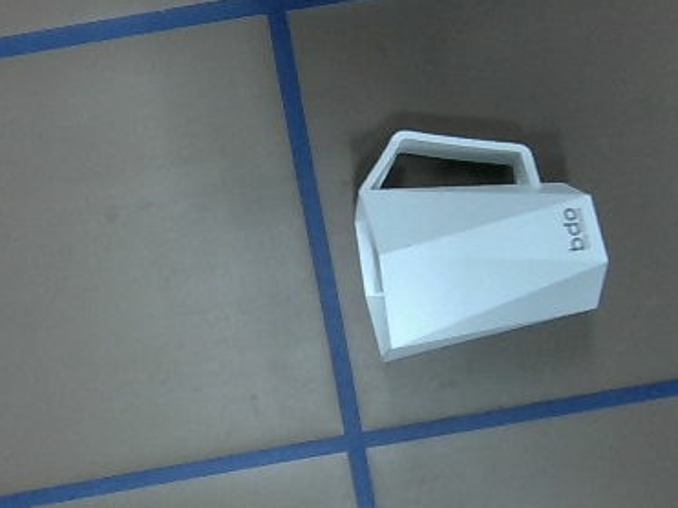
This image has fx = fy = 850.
I'd like the distance from the camera to the point at (x=410, y=99). Give it in mm.
=> 431 mm
Estimate the real-world distance between the point at (x=410, y=99) and the point at (x=406, y=147). Give it in mm.
=> 26 mm
Compute the depth of the point at (x=59, y=384) in camera coordinates. Give it in mm.
=> 454 mm
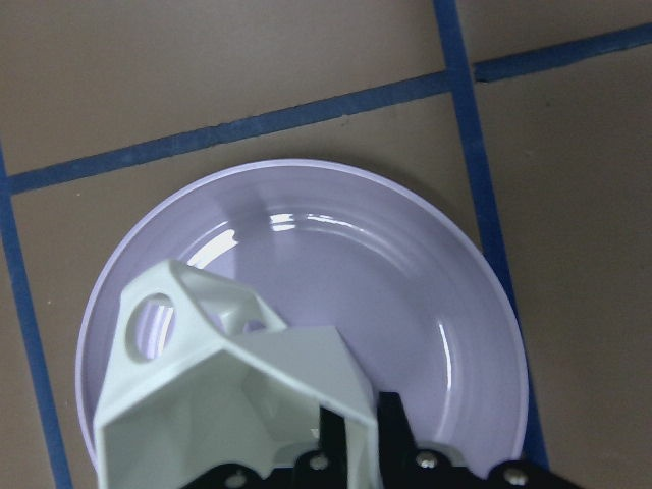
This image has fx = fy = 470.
I'd like the distance from the camera to the point at (x=494, y=233). Give it in mm.
=> 216 mm
Estimate the real-world distance between the point at (x=42, y=130) and the point at (x=346, y=402). Give it in mm.
=> 210 mm
Compute the depth of the point at (x=503, y=247) in camera coordinates. Give it in mm.
=> 216 mm
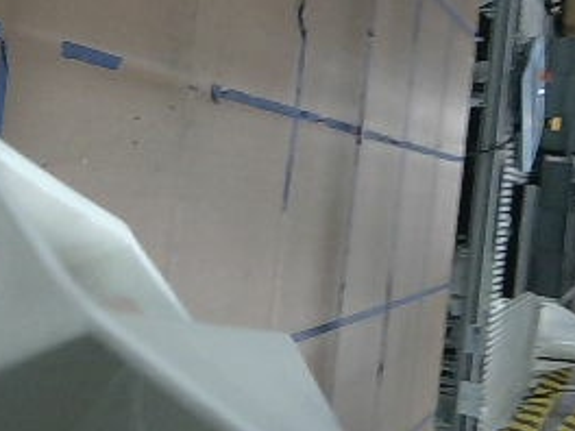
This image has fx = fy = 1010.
I'd like the distance from the camera to the point at (x=303, y=48). Give it in mm.
=> 1023 mm
Estimate the real-world distance between the point at (x=105, y=140) and the point at (x=447, y=229). Give it in mm.
=> 1272 mm
Compute the depth of the point at (x=109, y=140) in camera coordinates. Give it in mm.
=> 685 mm
